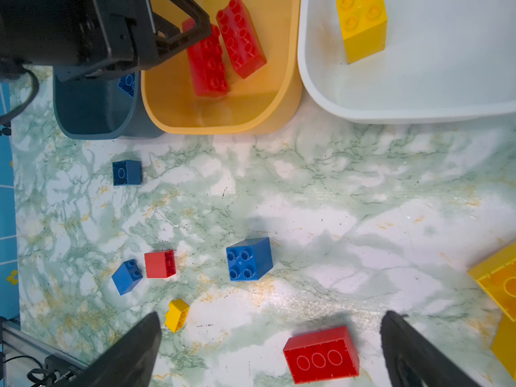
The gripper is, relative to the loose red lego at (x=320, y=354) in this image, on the left.
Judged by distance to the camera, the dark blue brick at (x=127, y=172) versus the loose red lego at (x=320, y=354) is farther.
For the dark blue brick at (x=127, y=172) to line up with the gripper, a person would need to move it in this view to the right.
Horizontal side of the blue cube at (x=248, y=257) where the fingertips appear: right
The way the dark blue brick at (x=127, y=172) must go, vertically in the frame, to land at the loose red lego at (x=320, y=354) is down.
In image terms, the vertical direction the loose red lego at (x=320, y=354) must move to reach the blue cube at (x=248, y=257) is up.
